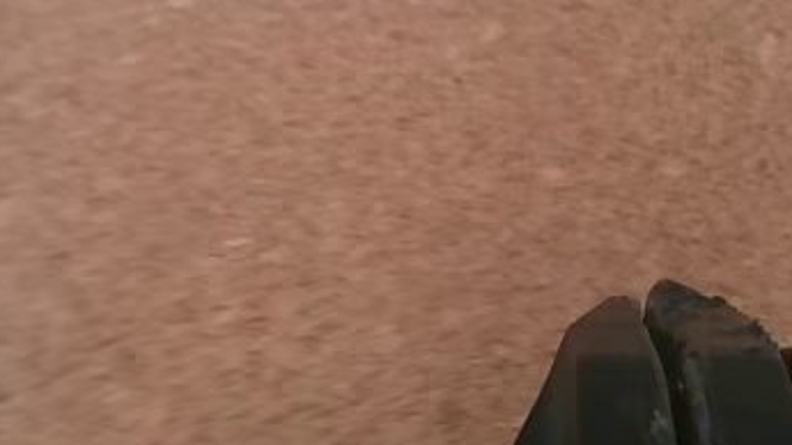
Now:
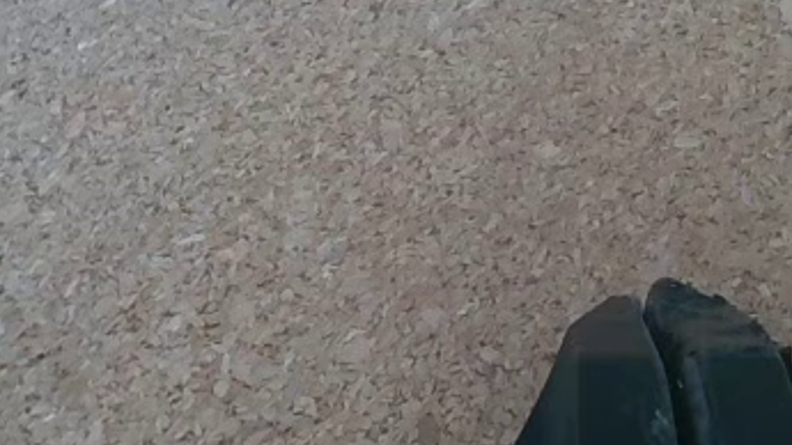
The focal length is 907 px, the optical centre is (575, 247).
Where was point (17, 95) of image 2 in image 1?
[70, 103]
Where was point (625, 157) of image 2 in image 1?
[620, 181]
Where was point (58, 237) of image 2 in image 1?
[117, 235]
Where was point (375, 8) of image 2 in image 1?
[398, 36]
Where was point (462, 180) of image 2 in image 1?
[476, 196]
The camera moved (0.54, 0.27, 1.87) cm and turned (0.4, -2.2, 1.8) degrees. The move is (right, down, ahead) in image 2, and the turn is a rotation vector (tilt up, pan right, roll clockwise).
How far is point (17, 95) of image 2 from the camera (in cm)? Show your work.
In image 1: (70, 103)
Lens distortion: too large to triangulate
Depth by eye ≈ 14.2 cm
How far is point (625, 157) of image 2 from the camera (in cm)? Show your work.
In image 1: (620, 181)
Lens distortion: small
Without the rotation = (620, 181) rotated by (-0.4, 2.2, -1.8) degrees = (653, 185)
Parallax in x = 653 − 625 = 28 px
Pixels from centre = 653 − 575 = 78 px
Depth = (focal length × move right − pixels from centre × move ahead) ÷ parallax = (907 × 0.54 − 78 × 1.87) ÷ 28 = (489.78 − 145.86) ÷ 28 = 343.92 ÷ 28 = 12.3 cm
